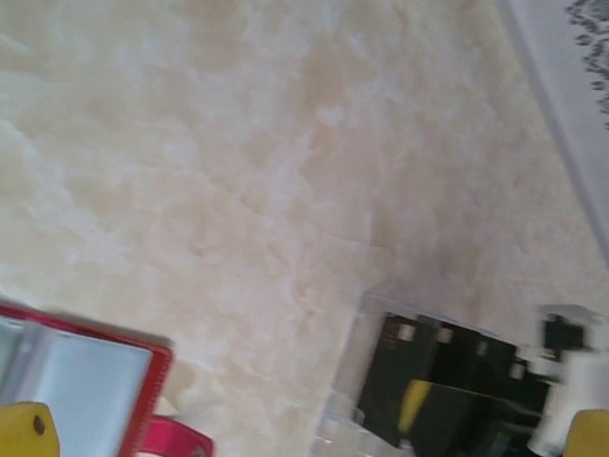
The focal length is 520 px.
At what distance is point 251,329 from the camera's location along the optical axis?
33.5 centimetres

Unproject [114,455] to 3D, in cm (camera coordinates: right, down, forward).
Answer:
(-10.6, 12.5, 27.9)

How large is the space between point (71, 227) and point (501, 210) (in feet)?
1.35

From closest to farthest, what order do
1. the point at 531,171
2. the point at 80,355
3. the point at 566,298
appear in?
the point at 80,355
the point at 531,171
the point at 566,298

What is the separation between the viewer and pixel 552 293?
61.3 cm

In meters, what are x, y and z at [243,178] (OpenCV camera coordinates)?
(-0.038, -0.031, 0.321)

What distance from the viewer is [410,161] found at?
42.2 cm

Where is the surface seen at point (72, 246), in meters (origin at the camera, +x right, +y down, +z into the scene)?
(-0.118, 0.009, 0.260)

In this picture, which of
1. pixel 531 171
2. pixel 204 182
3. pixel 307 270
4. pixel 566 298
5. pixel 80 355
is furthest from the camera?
pixel 566 298

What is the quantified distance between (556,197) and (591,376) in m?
0.40

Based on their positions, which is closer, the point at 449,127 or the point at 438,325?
the point at 438,325

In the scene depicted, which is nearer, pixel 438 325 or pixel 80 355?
pixel 80 355

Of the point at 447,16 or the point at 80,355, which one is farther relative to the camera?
the point at 447,16

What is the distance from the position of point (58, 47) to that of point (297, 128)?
15.1 cm

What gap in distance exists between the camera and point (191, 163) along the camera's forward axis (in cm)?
29.8

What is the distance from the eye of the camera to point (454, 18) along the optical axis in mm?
442

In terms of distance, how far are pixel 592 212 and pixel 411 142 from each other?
0.38 m

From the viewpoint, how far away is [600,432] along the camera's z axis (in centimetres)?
8.3

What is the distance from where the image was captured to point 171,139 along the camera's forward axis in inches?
11.38

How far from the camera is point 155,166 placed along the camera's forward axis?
0.934ft

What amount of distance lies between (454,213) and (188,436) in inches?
11.82

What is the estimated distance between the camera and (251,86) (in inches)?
12.56

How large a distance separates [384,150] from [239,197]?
136 millimetres
